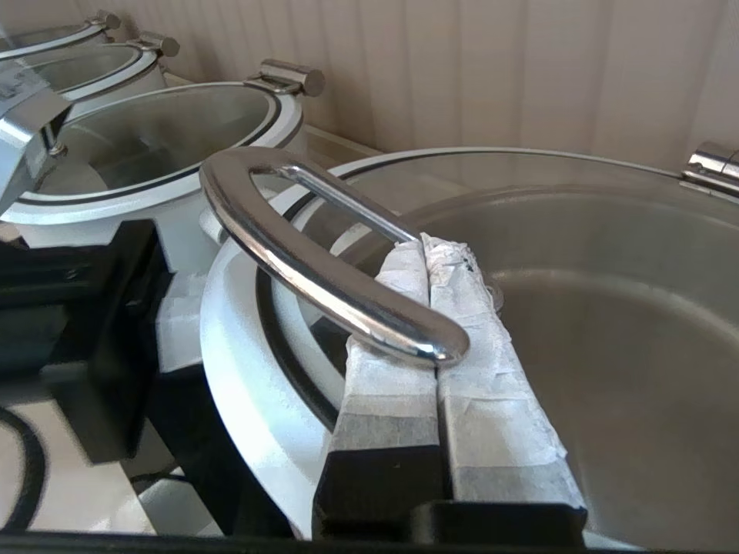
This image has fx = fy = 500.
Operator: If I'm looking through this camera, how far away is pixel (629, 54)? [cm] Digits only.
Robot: 36.3
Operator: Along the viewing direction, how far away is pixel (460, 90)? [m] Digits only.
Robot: 0.500
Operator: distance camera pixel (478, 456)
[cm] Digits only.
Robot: 7.4
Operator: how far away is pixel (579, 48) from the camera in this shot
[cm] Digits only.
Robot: 39.1
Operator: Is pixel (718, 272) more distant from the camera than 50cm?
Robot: no
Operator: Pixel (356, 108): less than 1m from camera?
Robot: yes
